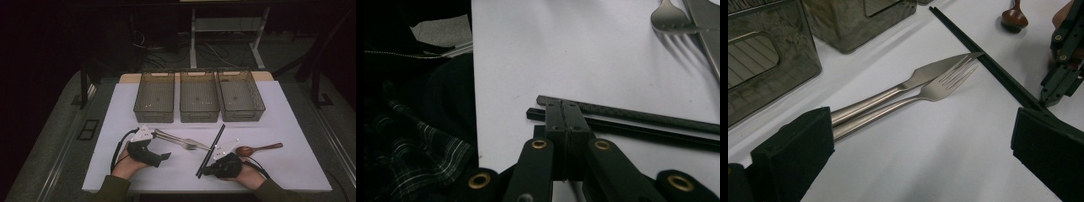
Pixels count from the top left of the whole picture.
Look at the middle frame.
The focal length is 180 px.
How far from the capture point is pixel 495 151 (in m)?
0.115

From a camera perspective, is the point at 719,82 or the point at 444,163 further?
the point at 444,163

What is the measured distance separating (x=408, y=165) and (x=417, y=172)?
1.3cm

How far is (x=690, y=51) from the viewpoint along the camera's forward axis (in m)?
0.119

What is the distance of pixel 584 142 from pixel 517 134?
0.193 ft

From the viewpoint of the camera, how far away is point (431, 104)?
0.239 metres

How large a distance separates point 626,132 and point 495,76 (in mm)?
103

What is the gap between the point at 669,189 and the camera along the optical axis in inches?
1.89

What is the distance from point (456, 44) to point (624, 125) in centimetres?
136.2

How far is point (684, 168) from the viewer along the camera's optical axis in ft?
0.292

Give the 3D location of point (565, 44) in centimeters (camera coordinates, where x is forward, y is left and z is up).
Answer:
(14.7, -1.9, 4.6)

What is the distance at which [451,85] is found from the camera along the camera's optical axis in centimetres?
24.5

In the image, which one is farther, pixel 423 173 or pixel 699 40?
pixel 423 173

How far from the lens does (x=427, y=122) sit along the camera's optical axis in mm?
231

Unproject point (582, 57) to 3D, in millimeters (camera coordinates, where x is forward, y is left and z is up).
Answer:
(137, -31, 32)

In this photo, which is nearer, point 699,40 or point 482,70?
point 699,40

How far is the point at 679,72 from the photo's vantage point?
0.114 meters
